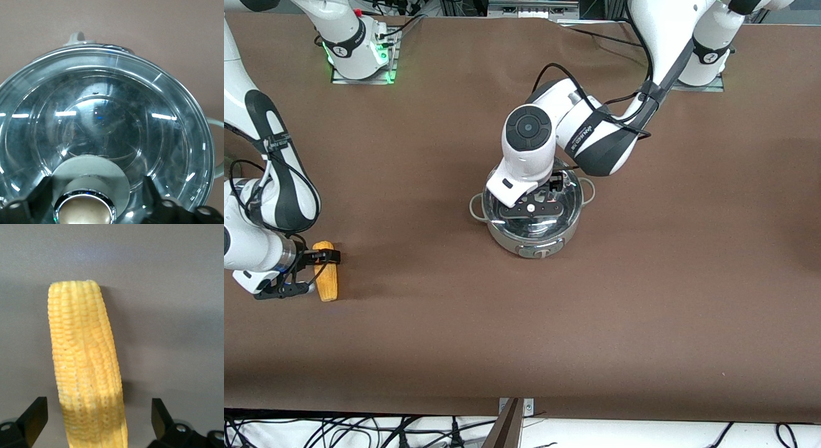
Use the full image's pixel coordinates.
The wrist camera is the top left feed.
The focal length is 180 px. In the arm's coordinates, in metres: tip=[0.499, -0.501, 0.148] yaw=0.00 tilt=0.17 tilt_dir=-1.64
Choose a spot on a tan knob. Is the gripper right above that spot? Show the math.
Tan knob: pixel (85, 212)
Spot straight below the gripper: (97, 182)
Gap right in the image ~ -0.005 m
Gap up in the image ~ 0.001 m
Image right, in the arm's axes = (cos(yaw), sin(yaw)) = (cos(0.00), sin(0.00)) = (1.000, 0.000)
Image up, in the arm's axes = (-sin(yaw), cos(yaw)) = (0.000, 1.000)
Move = gap right * image right + gap up * image up = -0.005 * (1.000, 0.000) + 0.001 * (0.000, 1.000) = (-0.005, 0.001) m
Goal = tip + move = (0.499, -0.501) + (-0.005, 0.001) = (0.494, -0.500) m
Distance to move = sqrt((-0.005)**2 + 0.001**2) = 0.005 m
Lined up (within 0.02 m)? 0.005 < 0.02, so yes
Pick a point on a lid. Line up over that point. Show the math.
Lid: pixel (93, 116)
Spot straight below the gripper: (97, 182)
Gap right in the image ~ -0.004 m
Gap up in the image ~ 0.052 m
Image right, in the arm's axes = (cos(yaw), sin(yaw)) = (cos(0.00), sin(0.00)) = (1.000, 0.000)
Image up, in the arm's axes = (-sin(yaw), cos(yaw)) = (0.000, 1.000)
Move = gap right * image right + gap up * image up = -0.004 * (1.000, 0.000) + 0.052 * (0.000, 1.000) = (-0.004, 0.052) m
Goal = tip + move = (0.499, -0.501) + (-0.004, 0.052) = (0.495, -0.449) m
Distance to move = sqrt((-0.004)**2 + 0.052**2) = 0.052 m
Lined up before moving (within 0.02 m)? 0.052 >= 0.02, so no
